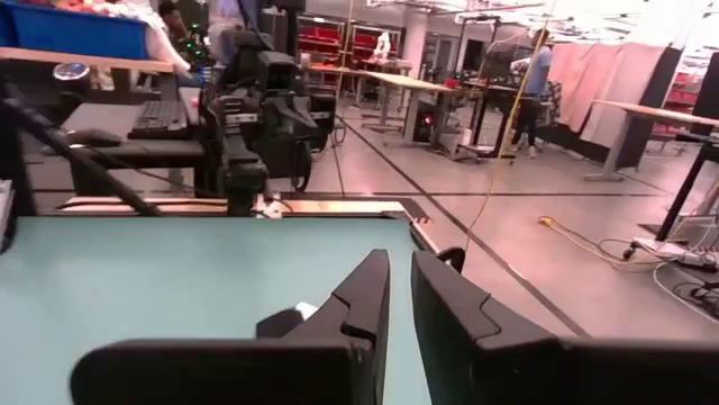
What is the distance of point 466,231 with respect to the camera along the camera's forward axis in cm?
292.4

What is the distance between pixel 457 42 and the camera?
210.17 inches

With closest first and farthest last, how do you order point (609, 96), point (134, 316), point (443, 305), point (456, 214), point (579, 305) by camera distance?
point (443, 305) < point (134, 316) < point (579, 305) < point (456, 214) < point (609, 96)

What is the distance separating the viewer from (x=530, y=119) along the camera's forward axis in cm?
502.4

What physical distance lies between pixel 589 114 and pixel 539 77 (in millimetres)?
801

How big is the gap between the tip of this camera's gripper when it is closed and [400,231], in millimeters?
768

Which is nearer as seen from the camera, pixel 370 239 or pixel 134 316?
pixel 134 316

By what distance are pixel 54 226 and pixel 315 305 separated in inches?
20.93

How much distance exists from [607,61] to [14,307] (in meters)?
5.667

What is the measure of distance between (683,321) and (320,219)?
2492 mm

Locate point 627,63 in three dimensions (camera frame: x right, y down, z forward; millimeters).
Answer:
(3179, -1697, 4347)

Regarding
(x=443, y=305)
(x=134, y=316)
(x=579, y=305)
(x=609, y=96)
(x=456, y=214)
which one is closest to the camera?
(x=443, y=305)

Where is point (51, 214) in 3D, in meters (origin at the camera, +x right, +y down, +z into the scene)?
(-0.629, 0.019, 0.726)

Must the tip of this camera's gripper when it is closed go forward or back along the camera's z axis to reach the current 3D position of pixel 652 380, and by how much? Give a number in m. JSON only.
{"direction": "back", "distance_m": 0.074}

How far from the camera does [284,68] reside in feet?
1.794

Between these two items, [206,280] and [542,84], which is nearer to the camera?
[206,280]

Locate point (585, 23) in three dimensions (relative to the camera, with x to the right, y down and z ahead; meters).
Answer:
(2.977, -2.428, 4.833)

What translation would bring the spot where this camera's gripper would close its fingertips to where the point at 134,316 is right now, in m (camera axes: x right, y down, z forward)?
(-0.333, 0.139, 0.400)

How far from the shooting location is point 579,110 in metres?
4.832

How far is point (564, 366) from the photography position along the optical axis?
38 millimetres

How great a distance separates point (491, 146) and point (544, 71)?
119.8 centimetres

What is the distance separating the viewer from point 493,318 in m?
0.065

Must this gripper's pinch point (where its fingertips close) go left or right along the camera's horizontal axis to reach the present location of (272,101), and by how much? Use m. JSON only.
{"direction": "left", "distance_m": 0.144}

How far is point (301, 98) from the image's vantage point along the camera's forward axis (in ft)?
1.811

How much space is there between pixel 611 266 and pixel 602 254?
15.3cm

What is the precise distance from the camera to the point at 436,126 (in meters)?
5.066

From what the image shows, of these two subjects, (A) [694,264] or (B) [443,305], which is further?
(A) [694,264]
